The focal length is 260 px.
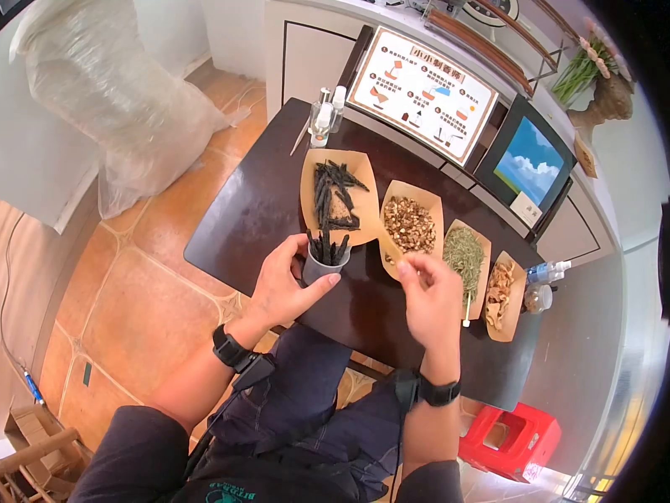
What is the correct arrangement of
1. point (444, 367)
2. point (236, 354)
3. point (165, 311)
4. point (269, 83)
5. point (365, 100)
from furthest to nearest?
point (165, 311) > point (269, 83) > point (365, 100) > point (236, 354) > point (444, 367)

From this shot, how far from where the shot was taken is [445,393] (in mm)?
254

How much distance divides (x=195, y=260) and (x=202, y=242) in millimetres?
30

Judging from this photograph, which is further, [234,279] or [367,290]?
[367,290]

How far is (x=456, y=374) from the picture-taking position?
0.254 meters

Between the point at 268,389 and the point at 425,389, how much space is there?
0.271 m

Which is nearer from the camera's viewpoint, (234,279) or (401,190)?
(234,279)

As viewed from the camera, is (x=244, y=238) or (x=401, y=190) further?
(x=401, y=190)

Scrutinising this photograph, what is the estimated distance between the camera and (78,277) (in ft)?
2.374

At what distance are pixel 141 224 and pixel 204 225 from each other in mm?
801

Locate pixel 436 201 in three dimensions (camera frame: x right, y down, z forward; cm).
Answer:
(18.6, -8.9, 43.5)

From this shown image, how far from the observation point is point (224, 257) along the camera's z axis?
1.206 feet

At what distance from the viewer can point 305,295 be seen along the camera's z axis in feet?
1.028

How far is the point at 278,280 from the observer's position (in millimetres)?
306

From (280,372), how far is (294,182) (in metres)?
0.331

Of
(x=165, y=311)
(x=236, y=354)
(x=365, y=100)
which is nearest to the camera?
(x=236, y=354)

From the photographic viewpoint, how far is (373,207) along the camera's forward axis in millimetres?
408

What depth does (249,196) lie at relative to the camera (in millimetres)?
395

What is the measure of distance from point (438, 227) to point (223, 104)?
3.979 ft

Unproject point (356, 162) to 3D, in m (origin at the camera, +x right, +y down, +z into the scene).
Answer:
(0.041, -0.152, 0.425)

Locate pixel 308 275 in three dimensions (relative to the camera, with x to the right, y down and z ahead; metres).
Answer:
(-0.037, 0.034, 0.360)

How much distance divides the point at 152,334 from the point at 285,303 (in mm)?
879

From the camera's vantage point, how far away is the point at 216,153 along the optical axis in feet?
3.267
